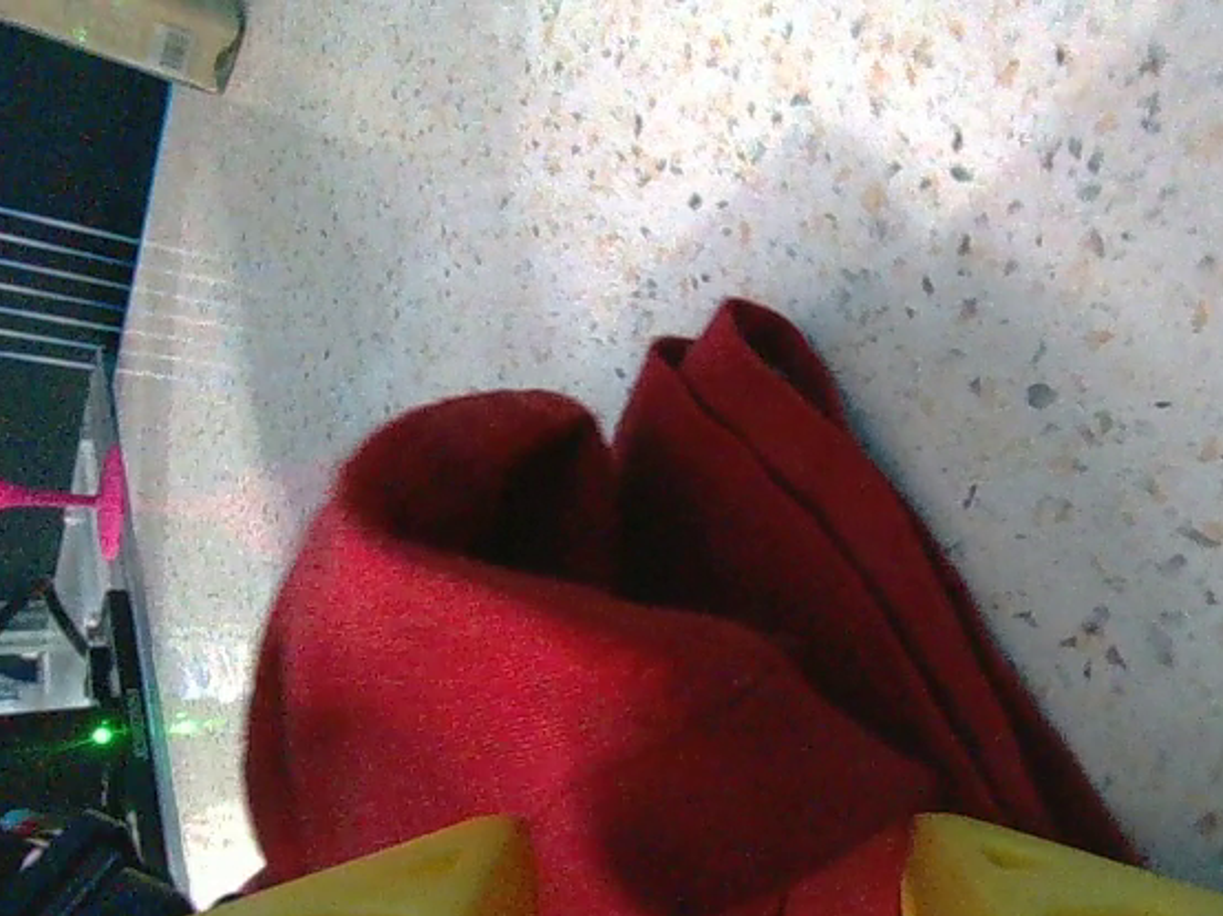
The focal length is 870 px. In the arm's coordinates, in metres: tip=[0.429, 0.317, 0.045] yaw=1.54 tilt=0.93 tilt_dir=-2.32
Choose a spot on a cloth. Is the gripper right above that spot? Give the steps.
Cloth: pixel (548, 663)
Going straight down, the gripper lands at: (718, 859)
Gap right in the picture ≈ -0.011 m
Gap up in the picture ≈ 0.021 m
Picture right, in the arm's axes = (cos(yaw), sin(yaw)) = (cos(1.54), sin(1.54)) = (0.031, 1.000)
Picture up, in the arm's axes = (-sin(yaw), cos(yaw)) = (-1.000, 0.031)
Move = gap right · picture right + gap up · picture up = -0.011 · (0.031, 1.000) + 0.021 · (-1.000, 0.031) = (-0.021, -0.010) m
New position = tip + move = (0.429, 0.317) + (-0.021, -0.010) = (0.408, 0.307) m
Length of the move = √((-0.021)² + (-0.010)²) = 0.023 m
Lined up (within 0.02 m)? 0.023 ≥ 0.02, so no
